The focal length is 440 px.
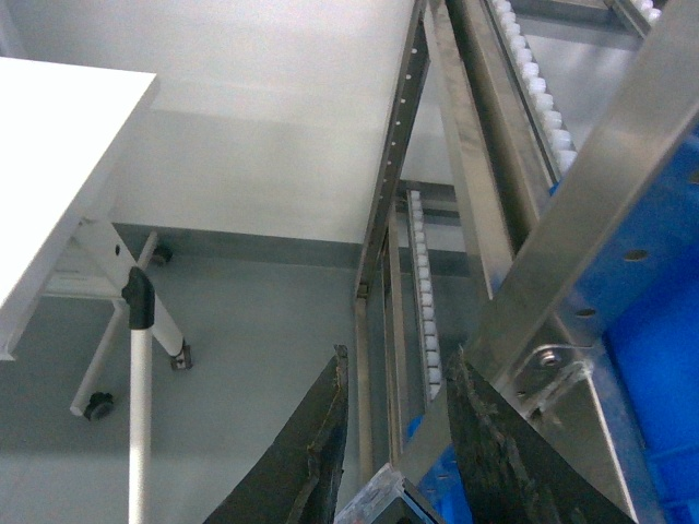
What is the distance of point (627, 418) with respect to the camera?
0.28m

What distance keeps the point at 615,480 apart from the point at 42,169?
0.57 m

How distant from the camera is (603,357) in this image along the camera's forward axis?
0.29m

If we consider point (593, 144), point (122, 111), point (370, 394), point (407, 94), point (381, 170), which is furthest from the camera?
point (370, 394)

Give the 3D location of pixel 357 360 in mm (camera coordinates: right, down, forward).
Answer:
(-1, 222, 1111)

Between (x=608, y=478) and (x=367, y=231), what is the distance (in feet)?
2.74

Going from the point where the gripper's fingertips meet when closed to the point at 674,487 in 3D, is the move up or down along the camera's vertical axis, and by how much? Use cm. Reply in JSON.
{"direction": "down", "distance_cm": 9.9}

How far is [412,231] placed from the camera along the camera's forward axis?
3.497ft

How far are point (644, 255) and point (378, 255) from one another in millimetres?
866

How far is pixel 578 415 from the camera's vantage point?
0.29 metres

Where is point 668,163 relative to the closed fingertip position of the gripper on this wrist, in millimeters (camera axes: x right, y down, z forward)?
(123, -70, 84)

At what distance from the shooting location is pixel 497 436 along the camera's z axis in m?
0.07

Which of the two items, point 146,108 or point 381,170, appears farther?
point 381,170

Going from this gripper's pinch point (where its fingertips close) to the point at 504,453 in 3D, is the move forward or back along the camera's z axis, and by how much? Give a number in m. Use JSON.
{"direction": "back", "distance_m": 0.031}

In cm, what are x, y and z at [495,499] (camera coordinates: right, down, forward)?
(2.3, 3.8, 7.4)

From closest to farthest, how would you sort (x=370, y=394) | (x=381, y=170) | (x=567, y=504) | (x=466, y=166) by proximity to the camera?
(x=567, y=504) → (x=466, y=166) → (x=381, y=170) → (x=370, y=394)

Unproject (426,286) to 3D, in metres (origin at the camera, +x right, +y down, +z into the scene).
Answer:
(0.155, 0.031, 0.994)

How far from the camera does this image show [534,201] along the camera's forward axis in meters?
0.39

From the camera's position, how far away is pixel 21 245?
385 mm

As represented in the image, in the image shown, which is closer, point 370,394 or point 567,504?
point 567,504

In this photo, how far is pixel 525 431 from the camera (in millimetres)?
75

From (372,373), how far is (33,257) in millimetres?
872

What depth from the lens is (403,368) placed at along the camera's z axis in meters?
0.87

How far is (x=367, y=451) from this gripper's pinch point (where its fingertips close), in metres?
0.95

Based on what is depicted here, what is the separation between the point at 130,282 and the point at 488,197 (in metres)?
0.59

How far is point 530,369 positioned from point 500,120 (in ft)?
0.92

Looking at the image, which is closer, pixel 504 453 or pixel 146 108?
pixel 504 453
